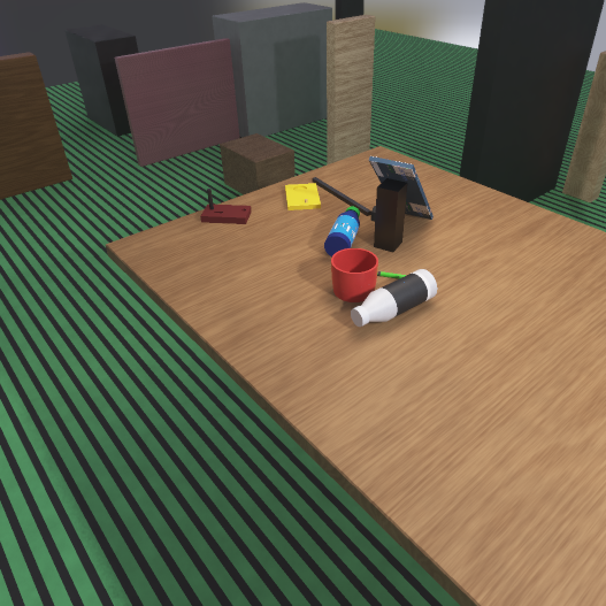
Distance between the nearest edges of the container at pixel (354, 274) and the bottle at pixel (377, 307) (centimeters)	2.1 centimetres
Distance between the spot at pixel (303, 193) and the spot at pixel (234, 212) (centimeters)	17.0 centimetres
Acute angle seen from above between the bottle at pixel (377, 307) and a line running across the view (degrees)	35 degrees
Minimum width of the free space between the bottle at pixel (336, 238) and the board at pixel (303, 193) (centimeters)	8.3 centimetres
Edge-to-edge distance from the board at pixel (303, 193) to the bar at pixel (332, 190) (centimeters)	0.9 centimetres
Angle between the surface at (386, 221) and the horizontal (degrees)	90 degrees
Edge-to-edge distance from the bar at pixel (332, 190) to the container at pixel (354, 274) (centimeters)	23.1 centimetres
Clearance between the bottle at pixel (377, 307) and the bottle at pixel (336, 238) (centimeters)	13.9 centimetres
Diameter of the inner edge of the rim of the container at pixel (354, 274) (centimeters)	7.2 centimetres
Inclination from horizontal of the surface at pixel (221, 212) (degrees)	3 degrees
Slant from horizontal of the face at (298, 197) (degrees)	2 degrees
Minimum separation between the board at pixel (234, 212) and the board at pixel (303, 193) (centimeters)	7.9 centimetres
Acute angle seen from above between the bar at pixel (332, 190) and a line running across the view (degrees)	57 degrees
